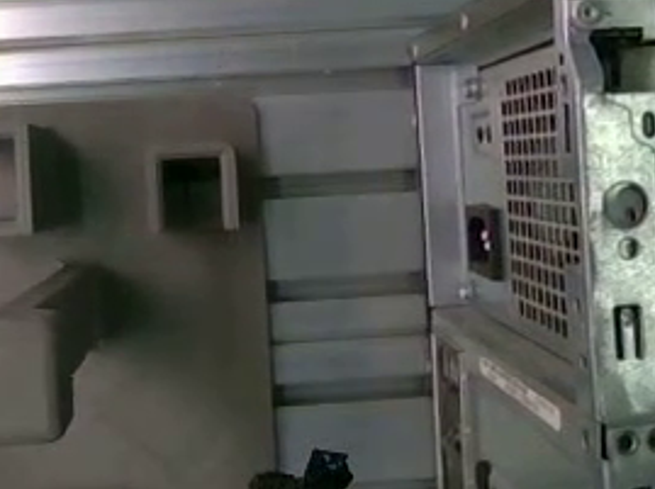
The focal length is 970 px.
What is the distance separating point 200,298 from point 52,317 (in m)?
0.140

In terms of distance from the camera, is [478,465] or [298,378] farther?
[298,378]

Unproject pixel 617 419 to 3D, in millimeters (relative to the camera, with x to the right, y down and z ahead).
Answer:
(60, 36, 213)

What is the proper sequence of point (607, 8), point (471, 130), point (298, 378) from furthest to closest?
point (298, 378)
point (471, 130)
point (607, 8)

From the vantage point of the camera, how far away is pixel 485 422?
308mm

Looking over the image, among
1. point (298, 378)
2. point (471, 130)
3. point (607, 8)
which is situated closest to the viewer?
point (607, 8)

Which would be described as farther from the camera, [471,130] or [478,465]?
[471,130]

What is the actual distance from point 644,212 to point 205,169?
0.177 meters

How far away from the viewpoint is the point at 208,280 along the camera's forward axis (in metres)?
0.368

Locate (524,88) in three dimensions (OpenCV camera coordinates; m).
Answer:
(0.058, -0.046, 0.288)

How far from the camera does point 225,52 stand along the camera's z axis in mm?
367

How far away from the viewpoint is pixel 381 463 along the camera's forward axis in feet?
1.266

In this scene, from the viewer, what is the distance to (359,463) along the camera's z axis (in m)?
0.385

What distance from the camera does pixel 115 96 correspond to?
36.4cm

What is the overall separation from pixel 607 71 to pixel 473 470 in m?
0.162

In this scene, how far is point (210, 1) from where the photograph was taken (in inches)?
14.38

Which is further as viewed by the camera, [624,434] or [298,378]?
[298,378]

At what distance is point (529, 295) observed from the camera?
0.301m

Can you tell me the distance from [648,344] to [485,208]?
126 millimetres

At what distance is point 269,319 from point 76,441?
0.281 feet

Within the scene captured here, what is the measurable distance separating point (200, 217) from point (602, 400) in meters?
0.185

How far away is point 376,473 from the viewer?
386mm

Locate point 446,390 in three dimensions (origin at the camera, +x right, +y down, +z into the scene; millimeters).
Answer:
(42, 51, 359)
